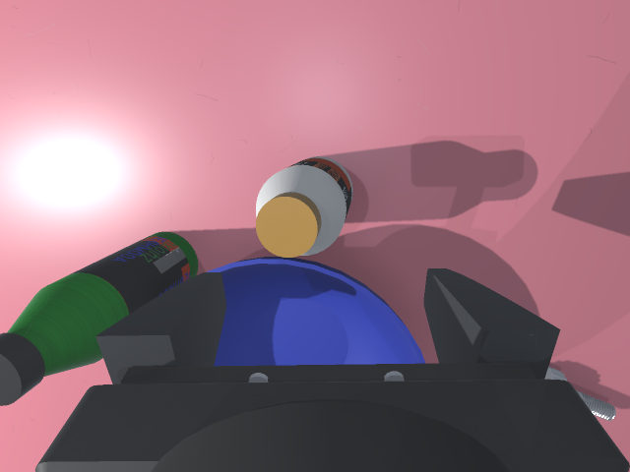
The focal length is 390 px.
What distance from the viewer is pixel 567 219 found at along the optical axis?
10.54 inches

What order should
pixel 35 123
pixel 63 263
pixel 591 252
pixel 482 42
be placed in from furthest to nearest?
pixel 63 263 → pixel 35 123 → pixel 591 252 → pixel 482 42

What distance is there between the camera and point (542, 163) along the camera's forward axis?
260mm

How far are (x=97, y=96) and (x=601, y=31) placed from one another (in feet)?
1.125

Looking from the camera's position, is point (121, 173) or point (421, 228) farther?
point (121, 173)

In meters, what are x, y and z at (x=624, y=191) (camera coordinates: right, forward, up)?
(0.205, 0.258, 0.030)

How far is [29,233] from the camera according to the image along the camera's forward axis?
33.7 cm

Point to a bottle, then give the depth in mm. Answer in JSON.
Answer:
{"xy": [303, 207], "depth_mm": 181}

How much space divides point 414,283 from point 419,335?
0.146ft

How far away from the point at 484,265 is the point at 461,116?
10.8 cm

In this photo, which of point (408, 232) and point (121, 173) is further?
point (121, 173)

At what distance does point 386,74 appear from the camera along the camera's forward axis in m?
0.260

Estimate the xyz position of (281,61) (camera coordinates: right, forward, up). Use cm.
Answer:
(-2.3, 26.8, 12.0)

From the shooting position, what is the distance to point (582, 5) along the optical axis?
0.767 feet

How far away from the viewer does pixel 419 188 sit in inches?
10.90

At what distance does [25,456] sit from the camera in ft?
1.355

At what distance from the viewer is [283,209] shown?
0.182m

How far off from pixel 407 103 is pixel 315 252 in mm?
125
